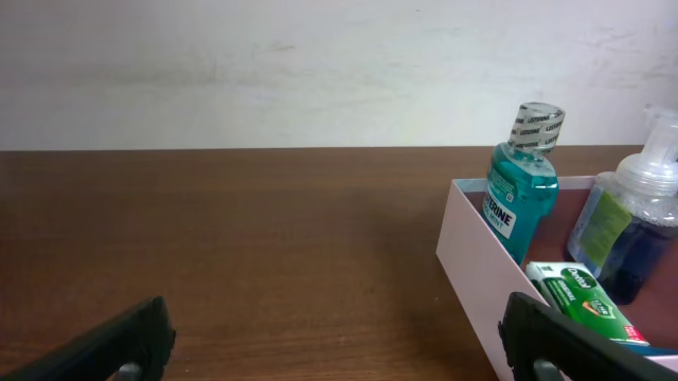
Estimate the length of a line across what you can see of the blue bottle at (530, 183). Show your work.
True size ≈ 5.8 cm
Opposite edges: (487, 177), (557, 187)
Size in pixels = √((557 − 487)² + (187 − 177)²) = 71 px
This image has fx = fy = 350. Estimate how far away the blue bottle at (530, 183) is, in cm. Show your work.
Distance = focal length × true size ÷ size in pixels = 350 × 5.8 ÷ 71 = 28.6 cm
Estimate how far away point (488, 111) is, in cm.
60.9
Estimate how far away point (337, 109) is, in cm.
58.7
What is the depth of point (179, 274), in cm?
34.0
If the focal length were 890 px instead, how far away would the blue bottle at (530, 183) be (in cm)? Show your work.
Distance = focal length × true size ÷ size in pixels = 890 × 5.8 ÷ 71 = 72.7 cm
